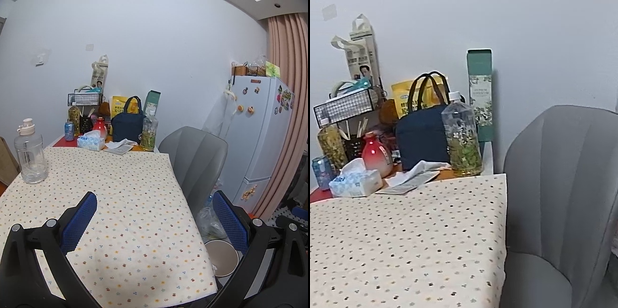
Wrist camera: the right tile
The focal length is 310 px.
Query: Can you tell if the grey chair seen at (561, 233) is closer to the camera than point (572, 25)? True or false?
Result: True.
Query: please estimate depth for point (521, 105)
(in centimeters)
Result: 121.8 cm.
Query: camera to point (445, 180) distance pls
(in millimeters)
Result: 812 mm.
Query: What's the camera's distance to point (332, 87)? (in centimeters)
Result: 126.8 cm.
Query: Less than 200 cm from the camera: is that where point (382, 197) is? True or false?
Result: True.
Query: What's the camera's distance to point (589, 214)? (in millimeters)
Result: 673 mm.
